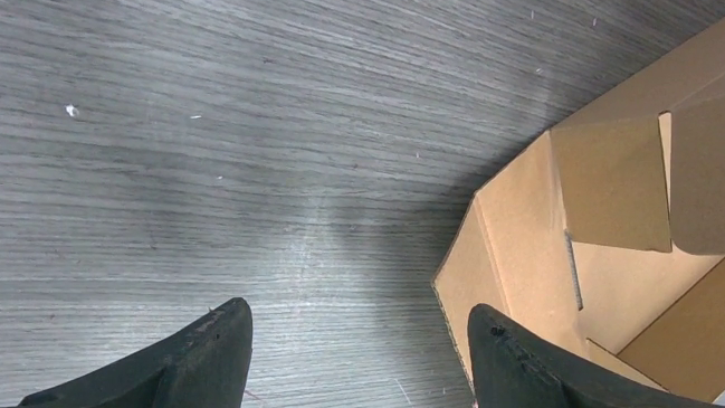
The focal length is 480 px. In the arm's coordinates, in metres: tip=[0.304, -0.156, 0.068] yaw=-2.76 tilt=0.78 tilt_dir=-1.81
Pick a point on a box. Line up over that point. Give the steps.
Box: at (647, 238)
Going straight down, the gripper lands at: (291, 265)
Offset right in the picture ≈ 0.145 m
Offset up in the picture ≈ 0.007 m
Picture right, in the arm's axes = (cos(yaw), sin(yaw)) = (cos(-2.76), sin(-2.76)) = (-0.928, -0.372)
Picture up, in the arm's axes = (-sin(yaw), cos(yaw)) = (0.372, -0.928)
Move = offset right × picture right + offset up × picture up = 0.145 × (-0.928, -0.372) + 0.007 × (0.372, -0.928) = (-0.132, -0.060) m
Target = tip + move = (0.304, -0.156) + (-0.132, -0.060) = (0.172, -0.216) m
Distance to move = √((-0.132)² + (-0.060)²) = 0.145 m
Lined up to begin with (within 0.02 m)? 0.145 ≥ 0.02, so no
